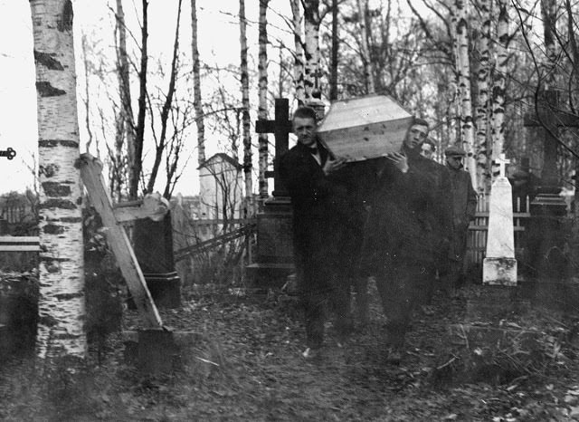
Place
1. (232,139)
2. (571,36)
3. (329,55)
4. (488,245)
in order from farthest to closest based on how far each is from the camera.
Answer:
(329,55) → (232,139) → (488,245) → (571,36)

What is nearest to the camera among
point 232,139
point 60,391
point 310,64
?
point 60,391

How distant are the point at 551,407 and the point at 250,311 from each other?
3733mm

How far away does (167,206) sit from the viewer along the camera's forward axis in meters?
4.66

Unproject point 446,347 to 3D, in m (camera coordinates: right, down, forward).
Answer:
(1.20, 1.04, 5.56)

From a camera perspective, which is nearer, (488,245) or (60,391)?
(60,391)

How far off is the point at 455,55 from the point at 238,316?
1352 centimetres

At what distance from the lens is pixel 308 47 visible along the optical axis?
10.7 m

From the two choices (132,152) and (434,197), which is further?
(132,152)

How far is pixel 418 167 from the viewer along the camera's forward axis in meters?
5.79

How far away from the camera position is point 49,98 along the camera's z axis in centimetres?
460

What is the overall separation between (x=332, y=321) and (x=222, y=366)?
2.10m

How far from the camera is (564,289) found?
8.10 meters

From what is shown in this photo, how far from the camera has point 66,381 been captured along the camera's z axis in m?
4.24

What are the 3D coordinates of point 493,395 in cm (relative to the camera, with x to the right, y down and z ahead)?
(135, 122, 482)

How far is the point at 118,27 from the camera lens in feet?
51.1

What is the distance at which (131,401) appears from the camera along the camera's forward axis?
4316 millimetres

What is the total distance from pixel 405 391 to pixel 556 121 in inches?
142

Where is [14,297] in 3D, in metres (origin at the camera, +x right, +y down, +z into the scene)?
(-1.96, 0.61, 5.19)

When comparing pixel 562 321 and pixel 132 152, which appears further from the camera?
pixel 132 152

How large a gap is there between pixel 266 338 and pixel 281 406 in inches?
76.6

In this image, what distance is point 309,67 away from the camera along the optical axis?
10.6 meters

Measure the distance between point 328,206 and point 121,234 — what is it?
64.2 inches
